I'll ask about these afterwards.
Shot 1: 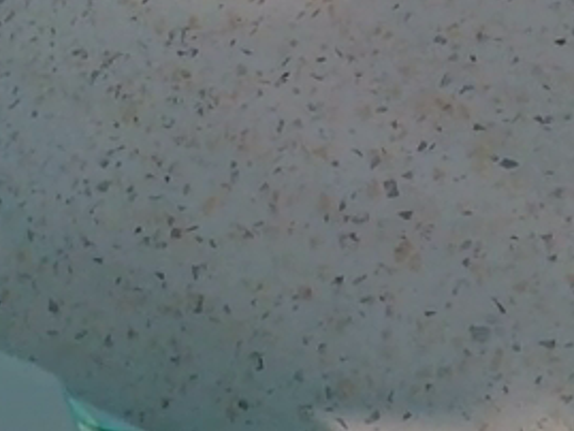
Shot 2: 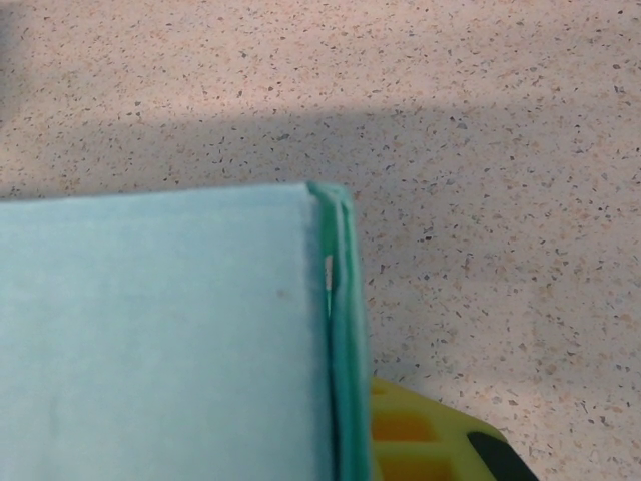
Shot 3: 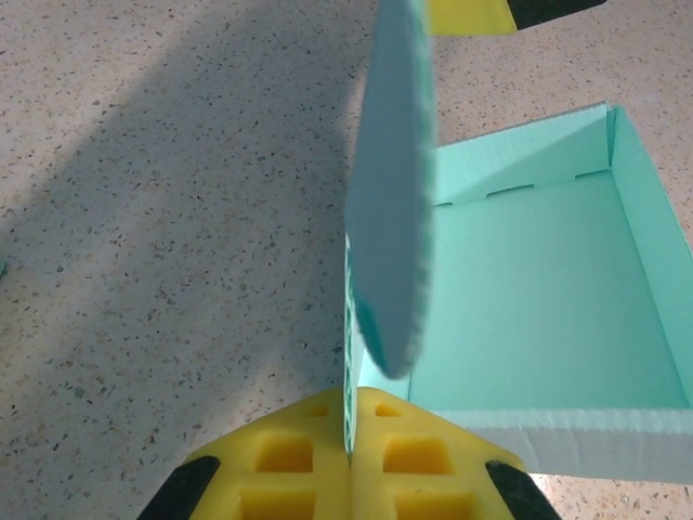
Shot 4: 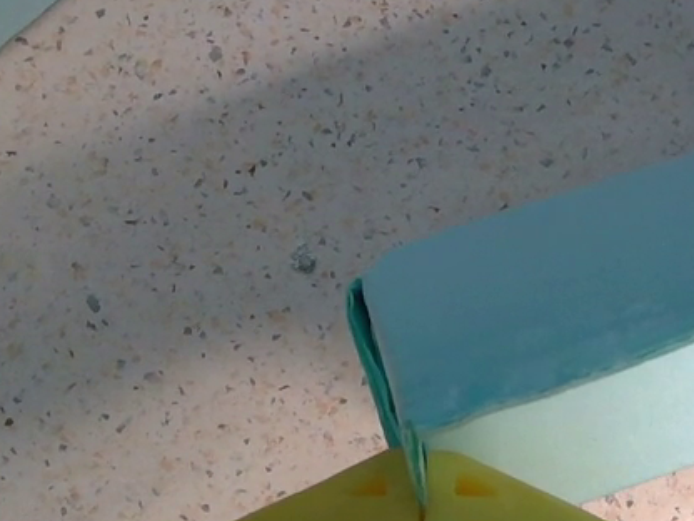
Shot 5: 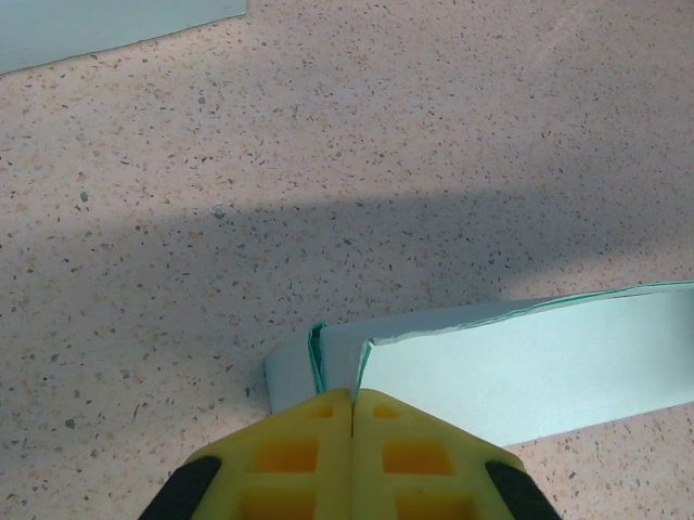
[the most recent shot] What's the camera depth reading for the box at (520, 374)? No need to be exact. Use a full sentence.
Seen from the camera, the box at (520, 374) lies at a depth of 12 cm.
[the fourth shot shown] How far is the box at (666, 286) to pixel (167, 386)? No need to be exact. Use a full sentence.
Between the box at (666, 286) and pixel (167, 386), the distance is 15 cm.
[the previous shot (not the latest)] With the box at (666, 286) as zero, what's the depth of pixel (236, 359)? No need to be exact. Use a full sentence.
From the viewpoint, pixel (236, 359) is farther than the box at (666, 286) by approximately 11 cm.
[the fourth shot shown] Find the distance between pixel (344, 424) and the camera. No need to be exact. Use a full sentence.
The camera is separated from pixel (344, 424) by 19 cm.
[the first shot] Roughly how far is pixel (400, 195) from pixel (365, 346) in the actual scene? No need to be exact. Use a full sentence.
A string stretched from pixel (400, 195) to pixel (365, 346) would measure 4 cm.
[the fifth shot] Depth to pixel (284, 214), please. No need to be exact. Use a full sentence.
The distance between the lens and pixel (284, 214) is 24 cm.
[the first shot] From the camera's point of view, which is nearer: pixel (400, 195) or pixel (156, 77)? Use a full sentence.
Checking pixel (400, 195) against pixel (156, 77), the one with less depth is pixel (400, 195).
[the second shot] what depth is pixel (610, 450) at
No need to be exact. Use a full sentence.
The z-distance from the camera to pixel (610, 450) is 16 cm.
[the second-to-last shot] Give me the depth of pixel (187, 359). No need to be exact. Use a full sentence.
The distance from the camera to pixel (187, 359) is 20 cm.
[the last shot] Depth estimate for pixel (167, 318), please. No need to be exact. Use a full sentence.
The camera is separated from pixel (167, 318) by 20 cm.
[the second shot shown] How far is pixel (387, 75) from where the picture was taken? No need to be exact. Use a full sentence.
Along the camera's viewing axis, pixel (387, 75) is 24 cm out.
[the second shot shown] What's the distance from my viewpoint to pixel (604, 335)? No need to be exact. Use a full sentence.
From the lens, pixel (604, 335) is about 17 cm away.
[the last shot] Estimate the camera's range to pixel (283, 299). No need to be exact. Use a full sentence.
Relative to the camera, pixel (283, 299) sits at a depth of 22 cm.
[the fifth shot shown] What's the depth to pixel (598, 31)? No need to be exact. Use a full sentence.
The distance from the camera to pixel (598, 31) is 40 cm.
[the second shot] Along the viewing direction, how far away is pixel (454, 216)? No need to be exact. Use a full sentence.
The camera's distance to pixel (454, 216) comes out to 20 cm.
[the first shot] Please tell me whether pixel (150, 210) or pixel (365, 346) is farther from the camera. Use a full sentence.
Between pixel (365, 346) and pixel (150, 210), the one that lies farther from the camera is pixel (150, 210).
